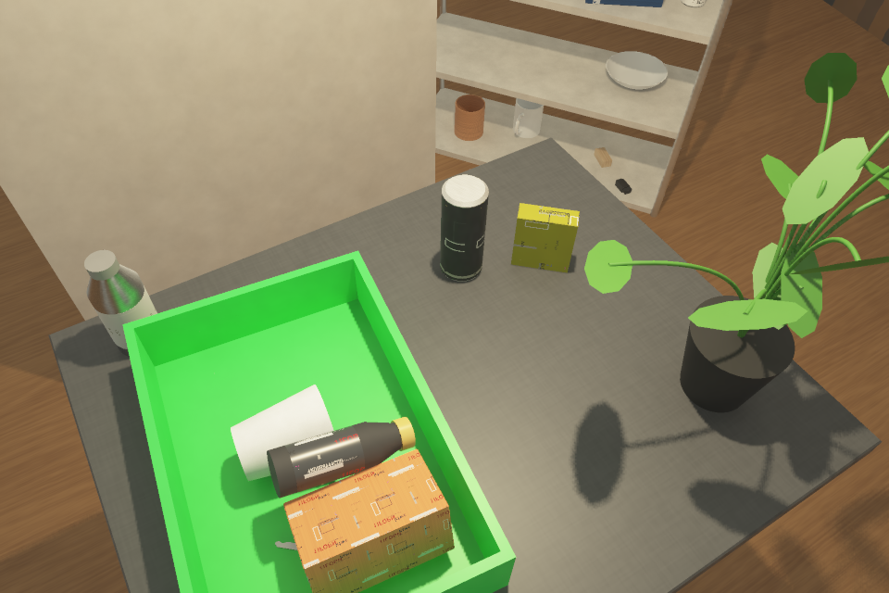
Operator: Can you tell how far the box near (x=370, y=525) is from the camera in centimeters? Format: JSON
Robot: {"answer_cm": 59.4}
Operator: Find the depth of the can near (x=463, y=227). I need it in centimeters. Format: JSON
Robot: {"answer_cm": 79.6}
Operator: What's the camera's distance to the bottle near (x=116, y=295) in centimeters? Format: JSON
Robot: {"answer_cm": 72.1}
Operator: The bottle near (x=116, y=295) from the can near (x=463, y=227), distance in centimeters? Format: JSON
Robot: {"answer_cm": 37.4}
Operator: Is the spot at (x=682, y=136) out past 100 cm from the camera? Format: JSON
Robot: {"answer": true}
Operator: What's the distance from my viewpoint to the spot at (x=206, y=461) in centimeters? Format: JSON
Robot: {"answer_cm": 71.3}
Operator: ok so the spot at (x=444, y=513) and the spot at (x=212, y=392), which one is further away from the camera in this shot
Format: JSON
Robot: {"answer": "spot at (x=212, y=392)"}
Operator: If I'm looking through this camera, how far away is the spot at (x=217, y=282) in centimeters? Format: JSON
Robot: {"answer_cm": 86.7}
